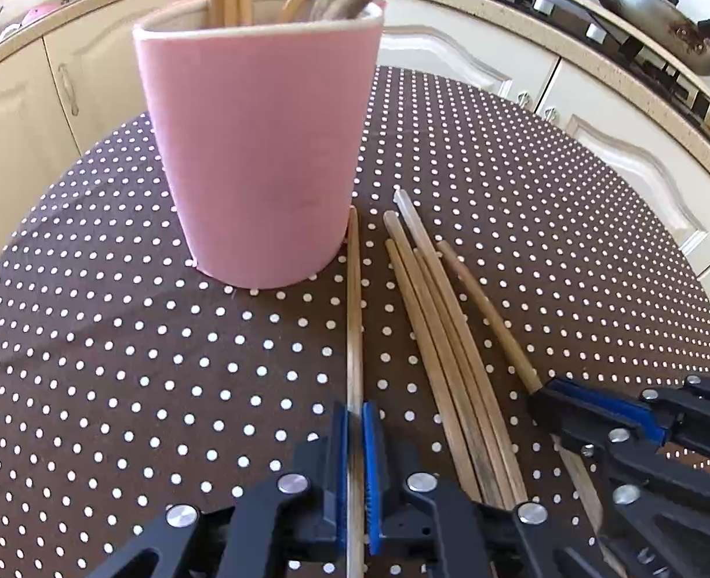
depth check: the pink cup seen at (262, 167) vs the spot at pixel (416, 150), which is farther
Format: JSON

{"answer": "spot at pixel (416, 150)"}

depth check: the dotted round table seen at (117, 341) vs the spot at pixel (188, 274), which is farther
Format: JSON

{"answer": "spot at pixel (188, 274)"}

depth check: the spot at pixel (97, 148) vs the spot at pixel (251, 397), which is farther
Format: JSON

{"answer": "spot at pixel (97, 148)"}

depth check: the spot at pixel (332, 268) vs the spot at pixel (410, 24), which is farther
Format: JSON

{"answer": "spot at pixel (410, 24)"}

In this picture, how far from the camera is the spot at pixel (613, 478) in m? A rough figure will do. Format: JSON

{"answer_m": 0.07}

